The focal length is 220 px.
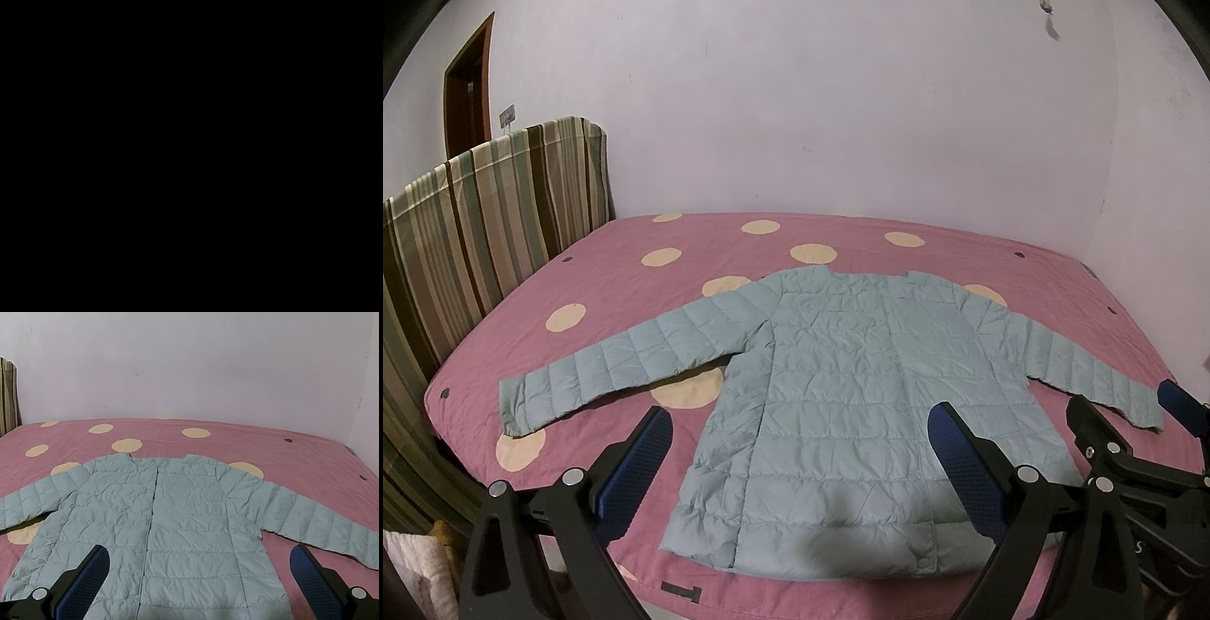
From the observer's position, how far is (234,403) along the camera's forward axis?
2.893ft

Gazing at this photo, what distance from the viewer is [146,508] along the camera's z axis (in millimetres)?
415

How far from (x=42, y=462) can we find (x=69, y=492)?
10.55 inches

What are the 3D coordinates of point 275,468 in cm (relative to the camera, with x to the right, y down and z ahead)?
(25.0, 0.3, 60.7)

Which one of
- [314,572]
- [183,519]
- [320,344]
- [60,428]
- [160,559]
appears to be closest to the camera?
[314,572]

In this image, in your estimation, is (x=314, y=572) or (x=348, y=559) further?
(x=348, y=559)

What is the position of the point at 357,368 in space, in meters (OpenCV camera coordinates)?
(0.745, -0.473, 0.704)

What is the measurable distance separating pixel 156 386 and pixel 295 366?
1.910ft

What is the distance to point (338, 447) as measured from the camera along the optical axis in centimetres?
81.0

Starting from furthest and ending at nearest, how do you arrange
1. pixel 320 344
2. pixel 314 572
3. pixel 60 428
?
pixel 60 428 > pixel 320 344 > pixel 314 572

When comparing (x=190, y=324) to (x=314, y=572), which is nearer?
(x=314, y=572)

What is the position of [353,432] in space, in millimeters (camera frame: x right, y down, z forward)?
(774, -179, 822)

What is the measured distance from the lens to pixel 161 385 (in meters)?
0.876

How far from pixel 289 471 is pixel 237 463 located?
0.157m

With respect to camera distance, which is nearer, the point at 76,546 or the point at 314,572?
the point at 314,572

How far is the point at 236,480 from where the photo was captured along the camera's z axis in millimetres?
518

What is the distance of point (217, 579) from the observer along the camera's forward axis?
0.922ft

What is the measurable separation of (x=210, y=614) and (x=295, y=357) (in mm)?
918

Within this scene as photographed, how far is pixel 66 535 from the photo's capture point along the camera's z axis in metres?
0.330

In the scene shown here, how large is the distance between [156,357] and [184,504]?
2.174 ft

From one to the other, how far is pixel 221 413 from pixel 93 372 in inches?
23.79

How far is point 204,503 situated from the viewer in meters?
0.440

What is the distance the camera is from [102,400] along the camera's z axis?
0.922 meters
